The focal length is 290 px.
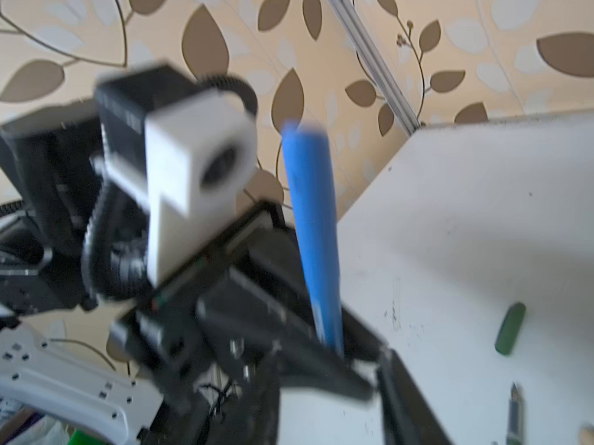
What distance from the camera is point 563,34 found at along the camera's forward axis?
38.5cm

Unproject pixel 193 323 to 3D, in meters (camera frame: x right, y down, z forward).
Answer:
(-0.044, 0.041, 0.139)

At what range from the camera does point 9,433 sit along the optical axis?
783mm

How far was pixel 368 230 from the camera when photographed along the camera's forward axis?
623mm

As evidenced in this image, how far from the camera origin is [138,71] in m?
0.108

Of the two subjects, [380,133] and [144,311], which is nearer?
[144,311]

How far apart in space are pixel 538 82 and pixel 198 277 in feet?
2.083

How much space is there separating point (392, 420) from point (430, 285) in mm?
391

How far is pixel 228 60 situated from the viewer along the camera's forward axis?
2.160 ft

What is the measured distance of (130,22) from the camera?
59.3cm

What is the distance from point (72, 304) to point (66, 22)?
1.942 ft

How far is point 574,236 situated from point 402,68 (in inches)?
21.89

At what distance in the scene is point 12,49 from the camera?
55.4cm

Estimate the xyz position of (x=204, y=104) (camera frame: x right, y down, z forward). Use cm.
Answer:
(-3.2, -3.9, 10.4)

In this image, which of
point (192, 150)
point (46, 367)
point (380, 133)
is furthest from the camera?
point (380, 133)

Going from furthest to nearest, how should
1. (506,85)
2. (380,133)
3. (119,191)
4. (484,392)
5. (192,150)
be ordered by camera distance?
(380,133) → (506,85) → (484,392) → (119,191) → (192,150)

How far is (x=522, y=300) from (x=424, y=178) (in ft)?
1.093

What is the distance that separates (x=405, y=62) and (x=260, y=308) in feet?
2.446

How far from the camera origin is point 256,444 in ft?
0.217

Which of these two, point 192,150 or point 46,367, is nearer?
point 192,150

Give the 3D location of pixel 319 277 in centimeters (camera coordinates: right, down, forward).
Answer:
(0.9, 1.7, 10.1)

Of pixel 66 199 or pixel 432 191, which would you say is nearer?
pixel 66 199

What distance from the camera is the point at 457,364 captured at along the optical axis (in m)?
0.330
